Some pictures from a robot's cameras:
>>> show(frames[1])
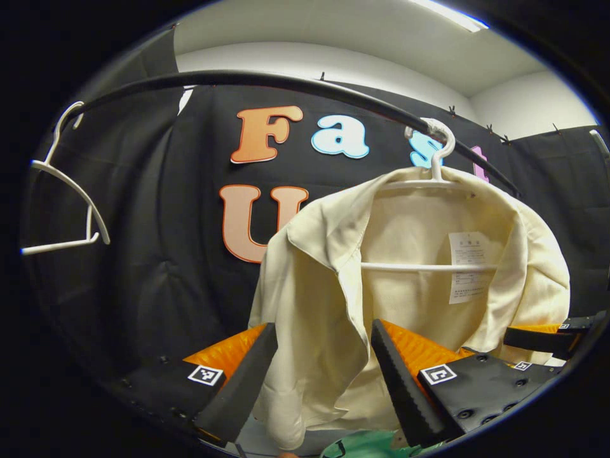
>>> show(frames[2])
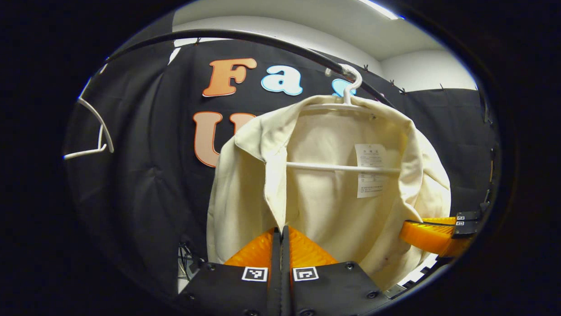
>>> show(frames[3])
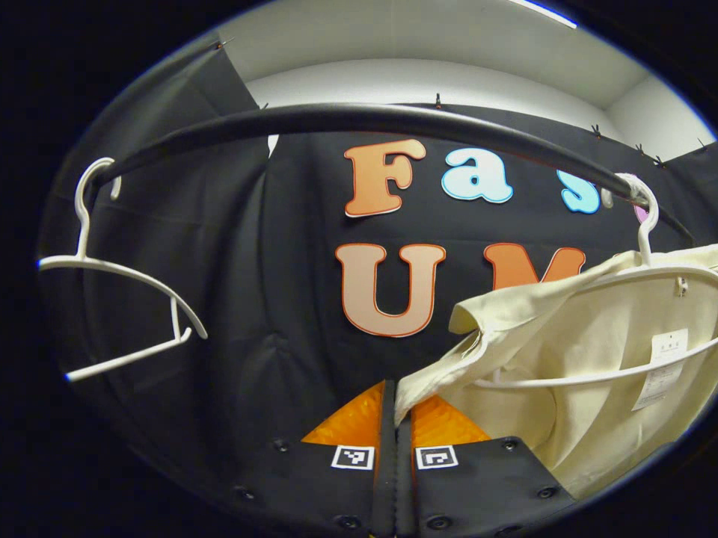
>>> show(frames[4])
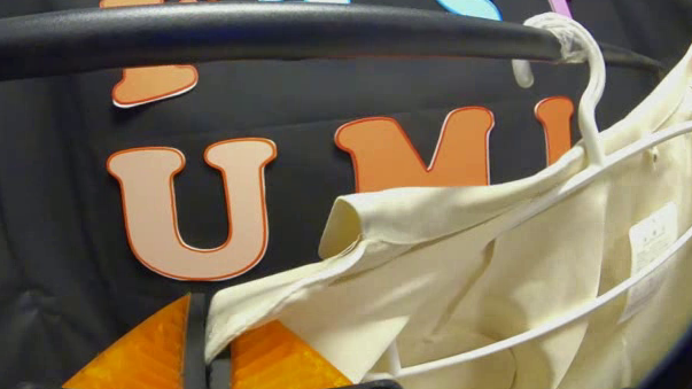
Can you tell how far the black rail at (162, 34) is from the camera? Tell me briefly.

The black rail at (162, 34) sits about 7.4cm away.

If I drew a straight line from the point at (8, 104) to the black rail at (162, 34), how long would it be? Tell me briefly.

~74.4cm

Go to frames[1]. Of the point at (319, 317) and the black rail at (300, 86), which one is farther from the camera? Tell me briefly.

The point at (319, 317) is farther.

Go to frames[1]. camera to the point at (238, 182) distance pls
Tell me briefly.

Its depth is about 71.0cm.

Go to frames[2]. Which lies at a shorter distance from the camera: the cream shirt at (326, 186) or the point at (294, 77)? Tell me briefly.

Should be the cream shirt at (326, 186).

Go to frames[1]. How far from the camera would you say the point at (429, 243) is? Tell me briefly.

I'd estimate 18.6cm.

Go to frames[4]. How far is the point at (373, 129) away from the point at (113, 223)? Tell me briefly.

About 54.4cm.

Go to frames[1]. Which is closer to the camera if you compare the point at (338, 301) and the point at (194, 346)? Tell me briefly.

The nearer one is the point at (338, 301).

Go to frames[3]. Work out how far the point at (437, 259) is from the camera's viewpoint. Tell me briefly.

Close to 64.1cm.

